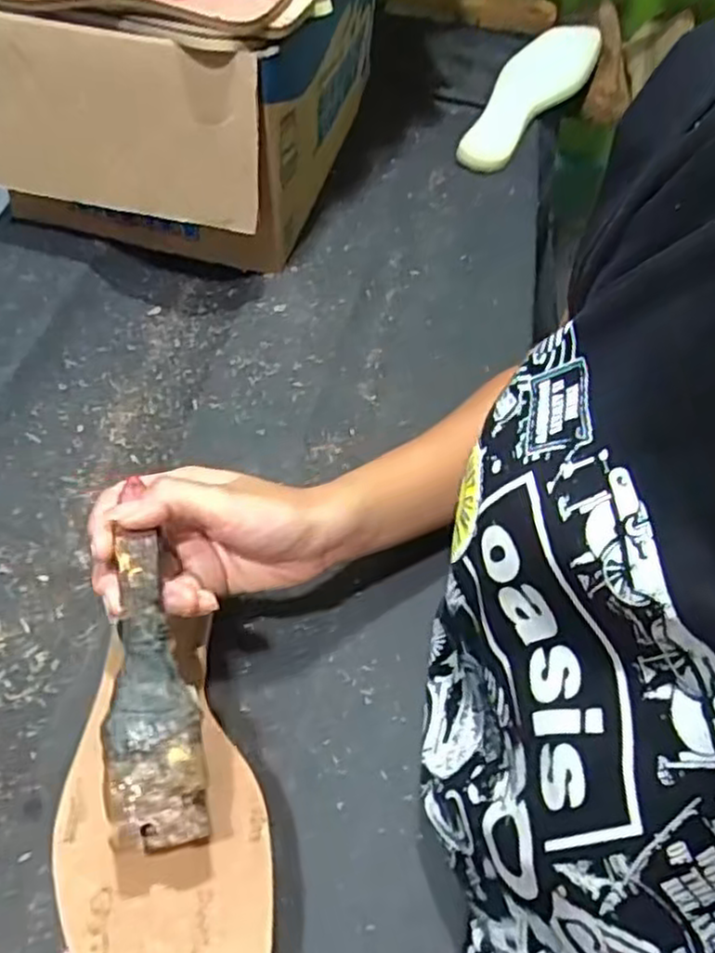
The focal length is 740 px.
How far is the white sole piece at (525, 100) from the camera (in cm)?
74.7
